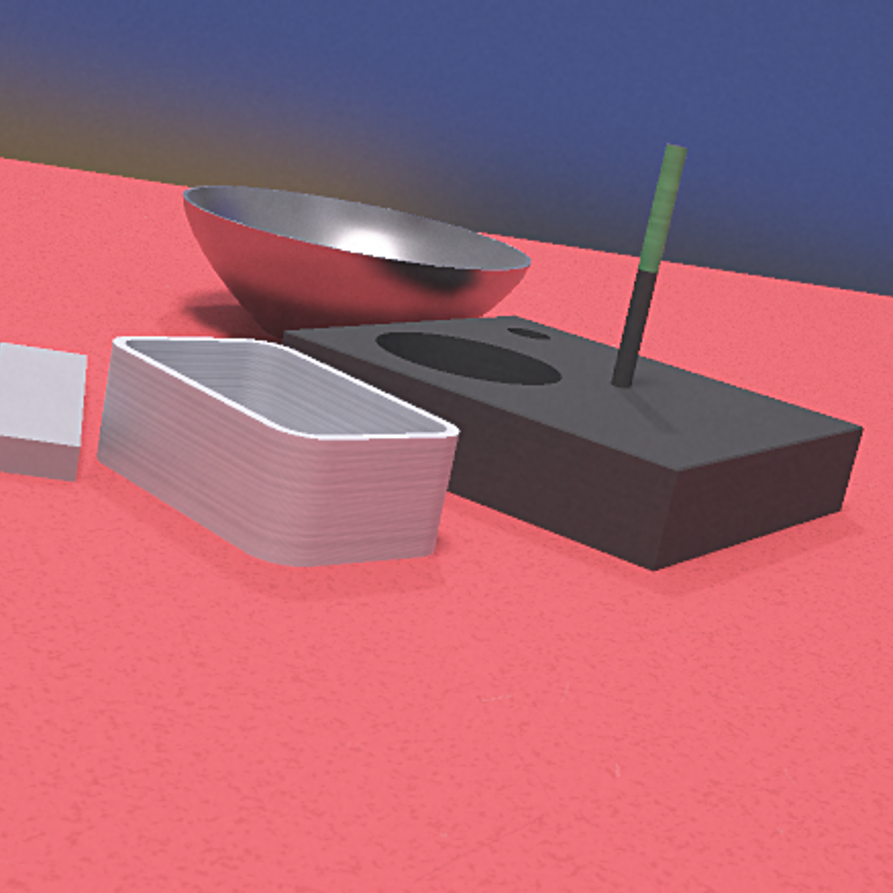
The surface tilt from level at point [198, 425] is 90°.
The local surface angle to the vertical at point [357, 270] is 23°.
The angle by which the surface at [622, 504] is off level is 90°.
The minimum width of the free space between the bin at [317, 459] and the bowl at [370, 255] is 94 mm.
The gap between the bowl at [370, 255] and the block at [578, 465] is 10 mm.
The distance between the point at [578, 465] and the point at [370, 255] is 129 mm.
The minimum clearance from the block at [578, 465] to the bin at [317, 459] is 23 mm.
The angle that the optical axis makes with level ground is 14°.
